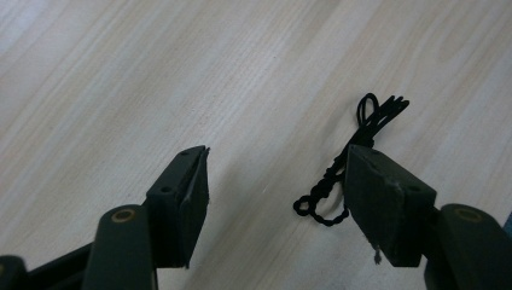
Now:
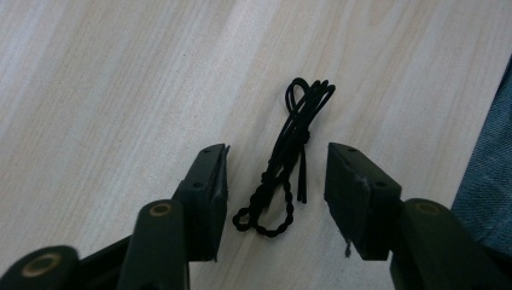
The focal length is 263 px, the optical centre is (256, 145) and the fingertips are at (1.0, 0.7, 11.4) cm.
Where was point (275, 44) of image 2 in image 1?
[354, 62]
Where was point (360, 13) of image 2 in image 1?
[431, 50]
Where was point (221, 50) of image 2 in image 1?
[305, 59]
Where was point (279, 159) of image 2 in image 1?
[343, 160]
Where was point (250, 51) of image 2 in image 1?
[330, 64]
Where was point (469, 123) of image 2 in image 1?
out of view
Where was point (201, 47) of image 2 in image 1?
[289, 54]
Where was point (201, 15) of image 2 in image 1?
[293, 28]
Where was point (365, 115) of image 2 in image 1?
[424, 136]
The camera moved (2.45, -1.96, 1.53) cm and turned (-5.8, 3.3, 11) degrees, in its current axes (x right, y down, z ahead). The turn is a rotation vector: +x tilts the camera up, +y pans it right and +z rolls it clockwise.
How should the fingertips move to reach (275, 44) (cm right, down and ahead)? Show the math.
Same point in image 1: (354, 62)
Lens distortion: small
Corrected for the turn = (354, 62) rotated by (5.8, -3.3, -11) degrees = (320, 17)
Disparity in x = 320 - 275 = 45 px
Pixels from centre = 320 - 256 = 64 px
Depth = (focal length * move right - pixels from centre * move ahead) / disparity = (263 * 2.45 - 64 * 1.53) / 45 = (644.35 - 97.92) / 45 = 546.43 / 45 = 12.1 cm
Right of the camera = (x - centre x) * depth / focal length = (275 - 256) * 12.1 / 263 = 0.9 cm
Down from the camera = (y - centre y) * depth / focal length = (44 - 145) * 12.1 / 263 = -4.6 cm
Offset = (right, down, depth) - fingertips = (0.9, -4.6, 12.1) - (1.0, 0.7, 11.4) = (-0.1, -5.3, 0.7) cm
Between the fingers? no
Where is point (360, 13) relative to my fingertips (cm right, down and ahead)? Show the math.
Same point in image 1: (431, 50)
Lens distortion: small
Corrected for the turn = (431, 50) rotated by (5.8, -3.3, -11) degrees = (394, -9)
Disparity in x = 394 - 360 = 34 px
Pixels from centre = 394 - 256 = 138 px
Depth = (focal length * move right - pixels from centre * move ahead) / disparity = (263 * 2.45 - 138 * 1.53) / 34 = (644.35 - 211.14) / 34 = 433.21 / 34 = 12.7 cm
Right of the camera = (x - centre x) * depth / focal length = (360 - 256) * 12.7 / 263 = 5.0 cm
Down from the camera = (y - centre y) * depth / focal length = (13 - 145) * 12.7 / 263 = -6.4 cm
Offset = (right, down, depth) - fingertips = (5.0, -6.4, 12.7) - (1.0, 0.7, 11.4) = (4.0, -7.1, 1.3) cm
Between the fingers? no
